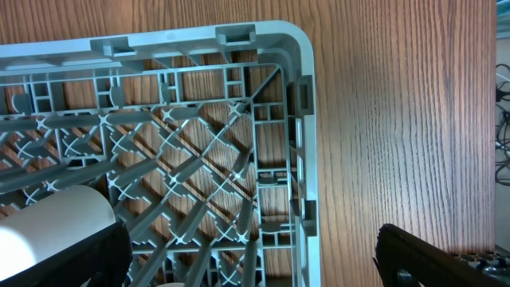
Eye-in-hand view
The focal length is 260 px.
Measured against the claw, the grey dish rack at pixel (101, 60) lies left.
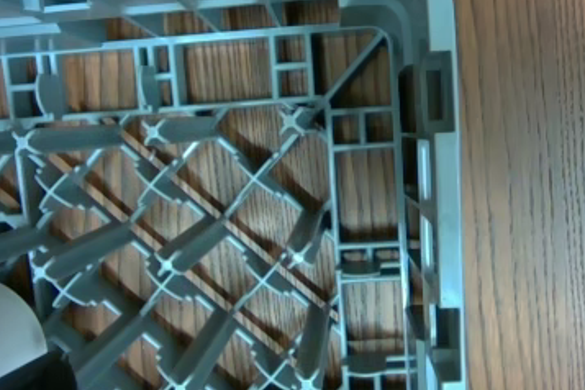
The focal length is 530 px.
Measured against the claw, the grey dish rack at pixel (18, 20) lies left.
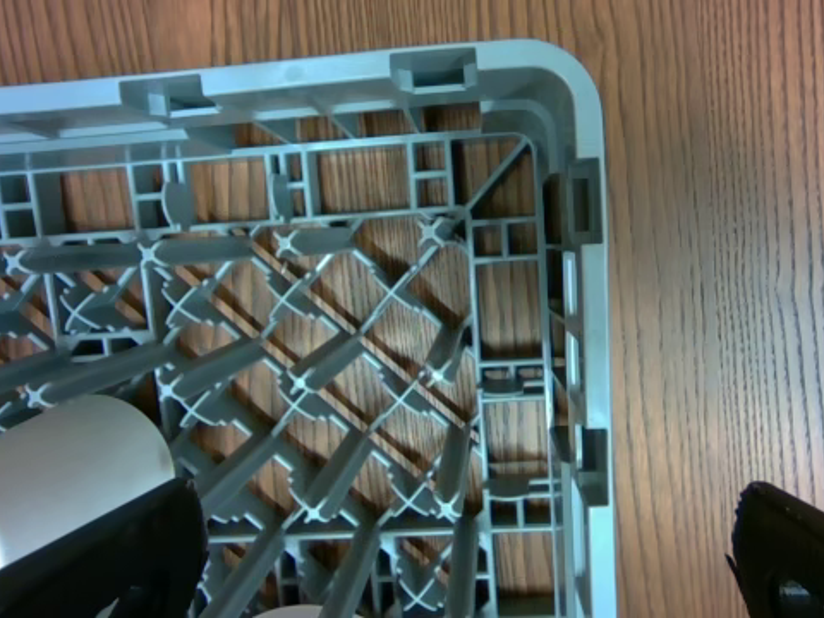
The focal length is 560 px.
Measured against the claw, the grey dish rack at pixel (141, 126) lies left.
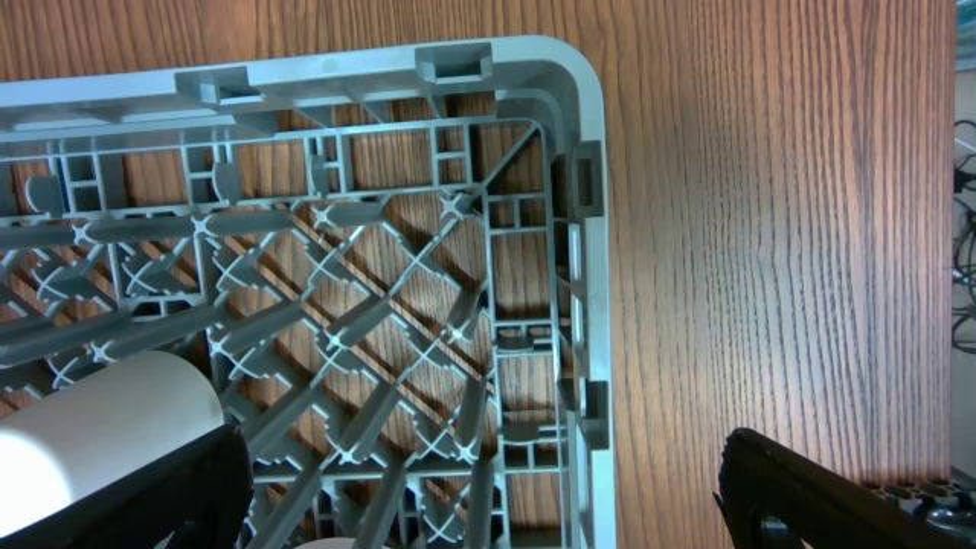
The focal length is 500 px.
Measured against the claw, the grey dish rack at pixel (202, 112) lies left.
